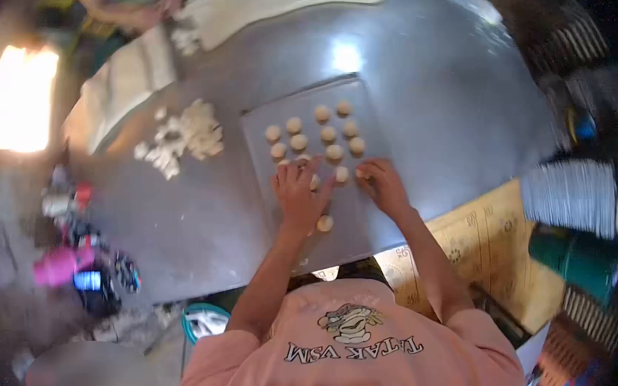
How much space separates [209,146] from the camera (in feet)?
1.96

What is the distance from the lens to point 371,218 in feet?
1.99

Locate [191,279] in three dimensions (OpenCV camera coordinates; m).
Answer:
(-0.407, 0.297, 0.667)

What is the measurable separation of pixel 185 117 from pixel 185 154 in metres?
0.12

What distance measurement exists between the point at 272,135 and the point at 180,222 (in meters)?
0.41

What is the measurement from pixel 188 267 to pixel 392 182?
0.67 meters

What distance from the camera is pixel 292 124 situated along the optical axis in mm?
541

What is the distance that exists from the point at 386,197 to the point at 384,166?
76 millimetres

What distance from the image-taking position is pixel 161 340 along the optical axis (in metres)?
1.09

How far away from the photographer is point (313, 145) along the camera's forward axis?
0.54m

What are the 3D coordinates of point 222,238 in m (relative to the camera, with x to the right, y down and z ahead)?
(-0.257, 0.134, 0.630)

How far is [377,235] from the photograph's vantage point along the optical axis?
1.936 feet

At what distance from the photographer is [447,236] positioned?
1.47m

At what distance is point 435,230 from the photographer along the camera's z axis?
1.47 meters

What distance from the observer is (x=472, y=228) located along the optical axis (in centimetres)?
144.3

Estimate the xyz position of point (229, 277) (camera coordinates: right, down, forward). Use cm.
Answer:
(-24.9, 26.4, 64.5)
